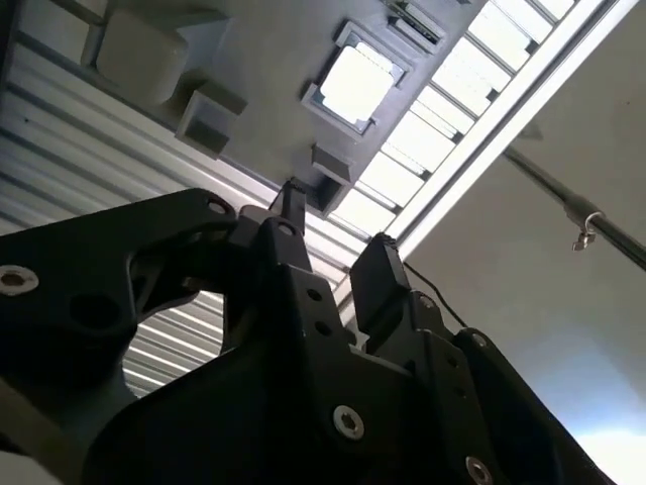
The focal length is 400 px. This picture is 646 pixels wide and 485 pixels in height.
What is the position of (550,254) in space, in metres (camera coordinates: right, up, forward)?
(0.808, -0.044, 1.402)

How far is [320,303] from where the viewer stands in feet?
0.282

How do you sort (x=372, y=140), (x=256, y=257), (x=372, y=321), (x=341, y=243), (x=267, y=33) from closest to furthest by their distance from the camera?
(x=256, y=257)
(x=372, y=321)
(x=267, y=33)
(x=372, y=140)
(x=341, y=243)

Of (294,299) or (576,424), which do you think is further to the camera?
(576,424)

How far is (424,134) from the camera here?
1.068ft

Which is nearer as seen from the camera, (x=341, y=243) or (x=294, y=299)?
(x=294, y=299)

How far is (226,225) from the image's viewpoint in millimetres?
105

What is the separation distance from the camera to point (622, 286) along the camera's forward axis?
149.0 centimetres

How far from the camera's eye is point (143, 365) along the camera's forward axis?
465 millimetres

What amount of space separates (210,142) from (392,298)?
21.6 cm

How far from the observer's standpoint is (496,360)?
0.106 meters

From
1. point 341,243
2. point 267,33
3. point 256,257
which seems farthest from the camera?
point 341,243

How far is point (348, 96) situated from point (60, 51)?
0.700 ft

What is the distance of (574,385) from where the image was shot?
180.1cm

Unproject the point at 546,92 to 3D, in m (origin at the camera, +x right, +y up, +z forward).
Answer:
(0.174, 0.116, 0.307)

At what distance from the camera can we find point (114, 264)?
0.075 m

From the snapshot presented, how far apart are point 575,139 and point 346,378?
1.378 metres

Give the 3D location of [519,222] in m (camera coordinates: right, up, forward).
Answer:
(0.660, 0.063, 1.330)

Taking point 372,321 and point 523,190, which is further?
point 523,190

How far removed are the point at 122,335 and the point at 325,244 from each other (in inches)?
12.52

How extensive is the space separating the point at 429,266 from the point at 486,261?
7.93 inches

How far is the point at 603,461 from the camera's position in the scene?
213.6 cm

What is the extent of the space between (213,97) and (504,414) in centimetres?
25.3
